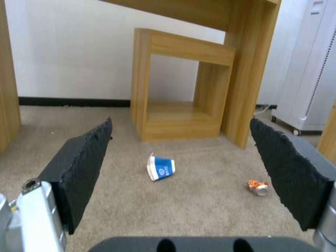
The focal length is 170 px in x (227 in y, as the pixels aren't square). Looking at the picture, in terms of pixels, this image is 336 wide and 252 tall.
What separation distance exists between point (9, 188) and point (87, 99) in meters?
0.734

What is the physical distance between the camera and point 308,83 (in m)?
1.400

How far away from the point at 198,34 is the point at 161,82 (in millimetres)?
457

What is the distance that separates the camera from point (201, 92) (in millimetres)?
1366

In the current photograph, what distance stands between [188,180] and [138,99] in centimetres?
49.1

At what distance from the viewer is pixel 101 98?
1.302 meters

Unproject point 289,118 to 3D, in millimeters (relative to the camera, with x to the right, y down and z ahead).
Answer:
(1140, -53, 1559)

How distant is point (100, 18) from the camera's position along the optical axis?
45.32 inches

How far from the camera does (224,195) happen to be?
742 mm

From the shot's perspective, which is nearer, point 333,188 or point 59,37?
point 333,188

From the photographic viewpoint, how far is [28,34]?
3.375 ft

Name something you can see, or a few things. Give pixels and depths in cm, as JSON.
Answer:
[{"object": "crushed can", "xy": [258, 187], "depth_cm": 75.1}, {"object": "blue-white paper cup", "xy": [161, 168], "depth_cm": 75.7}]

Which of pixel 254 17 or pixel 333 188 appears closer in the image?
pixel 333 188

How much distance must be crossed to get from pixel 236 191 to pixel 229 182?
0.178 feet

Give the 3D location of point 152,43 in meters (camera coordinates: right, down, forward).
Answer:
(-0.081, -0.315, 0.856)

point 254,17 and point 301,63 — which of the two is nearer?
point 254,17

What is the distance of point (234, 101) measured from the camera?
1162 millimetres

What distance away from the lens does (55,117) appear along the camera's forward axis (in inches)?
42.04
